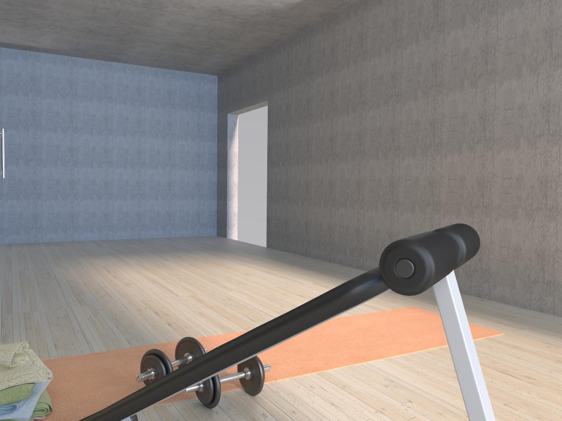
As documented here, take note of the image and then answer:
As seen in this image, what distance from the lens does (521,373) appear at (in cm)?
219

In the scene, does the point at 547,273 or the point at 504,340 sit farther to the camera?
the point at 547,273

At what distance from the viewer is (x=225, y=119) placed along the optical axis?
26.5 feet

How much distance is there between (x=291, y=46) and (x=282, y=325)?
582 cm

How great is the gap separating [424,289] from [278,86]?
6082 millimetres

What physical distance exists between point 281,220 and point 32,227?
3.69m

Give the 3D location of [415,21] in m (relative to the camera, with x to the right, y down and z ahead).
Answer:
(1.19, -1.67, 4.30)

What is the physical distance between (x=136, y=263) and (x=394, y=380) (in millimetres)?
3775

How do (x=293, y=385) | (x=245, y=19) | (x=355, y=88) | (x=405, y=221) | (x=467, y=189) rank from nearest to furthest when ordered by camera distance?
(x=293, y=385), (x=467, y=189), (x=405, y=221), (x=355, y=88), (x=245, y=19)

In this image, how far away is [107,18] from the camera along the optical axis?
221 inches

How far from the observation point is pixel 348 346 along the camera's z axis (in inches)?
99.8

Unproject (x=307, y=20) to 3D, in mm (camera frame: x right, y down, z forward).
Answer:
(300, -2189, 5603)

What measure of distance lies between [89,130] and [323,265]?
4.41m

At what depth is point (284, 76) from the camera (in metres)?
6.36

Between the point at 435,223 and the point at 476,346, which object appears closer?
the point at 476,346

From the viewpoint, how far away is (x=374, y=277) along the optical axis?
79 centimetres

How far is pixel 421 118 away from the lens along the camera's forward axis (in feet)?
14.0

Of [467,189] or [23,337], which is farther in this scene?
[467,189]

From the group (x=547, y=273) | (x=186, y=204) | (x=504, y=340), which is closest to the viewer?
(x=504, y=340)

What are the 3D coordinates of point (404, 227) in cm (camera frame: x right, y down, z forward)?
(113, 15, 445)

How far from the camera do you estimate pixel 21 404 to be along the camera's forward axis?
5.34 ft

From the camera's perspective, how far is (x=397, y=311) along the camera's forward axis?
3.28 m

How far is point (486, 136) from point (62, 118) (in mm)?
6031
